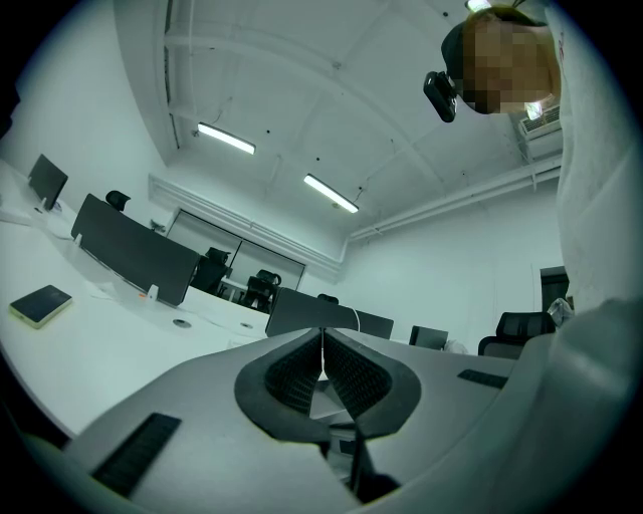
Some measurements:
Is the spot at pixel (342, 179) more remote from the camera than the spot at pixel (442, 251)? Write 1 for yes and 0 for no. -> 1
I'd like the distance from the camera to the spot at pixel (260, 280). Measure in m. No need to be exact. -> The distance between the lens and the spot at pixel (260, 280) is 2.6 meters.
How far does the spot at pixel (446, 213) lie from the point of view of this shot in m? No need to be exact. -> From where the picture was taken, the spot at pixel (446, 213) is about 2.3 meters away.
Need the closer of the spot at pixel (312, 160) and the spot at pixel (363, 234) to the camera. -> In the comparison between the spot at pixel (312, 160) and the spot at pixel (363, 234), the closer to the camera is the spot at pixel (312, 160).
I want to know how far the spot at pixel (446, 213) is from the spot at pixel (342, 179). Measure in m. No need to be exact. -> The distance separating the spot at pixel (446, 213) and the spot at pixel (342, 179) is roughly 2.2 meters.
